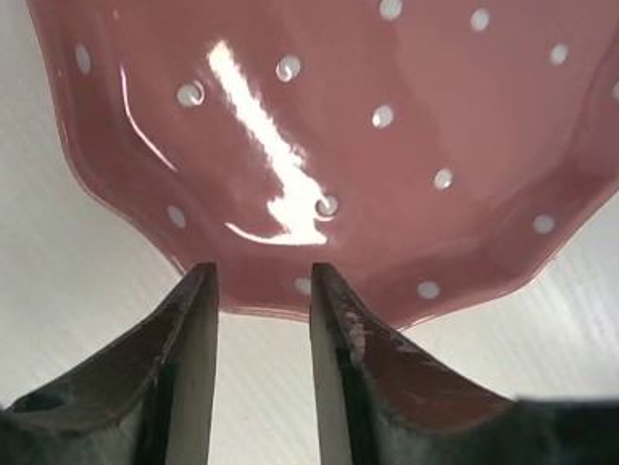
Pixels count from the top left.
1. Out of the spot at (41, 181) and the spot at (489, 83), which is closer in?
The spot at (41, 181) is nearer.
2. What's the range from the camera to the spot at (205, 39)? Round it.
Somewhere near 6 inches.
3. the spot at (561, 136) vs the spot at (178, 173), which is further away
The spot at (561, 136) is farther.
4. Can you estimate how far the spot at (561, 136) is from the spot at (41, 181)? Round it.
7 inches or so.
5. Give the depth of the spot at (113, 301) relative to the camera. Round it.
Estimated at 7 inches.
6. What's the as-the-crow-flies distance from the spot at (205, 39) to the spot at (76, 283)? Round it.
About 3 inches, straight-line.
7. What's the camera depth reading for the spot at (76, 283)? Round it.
It's 7 inches away.
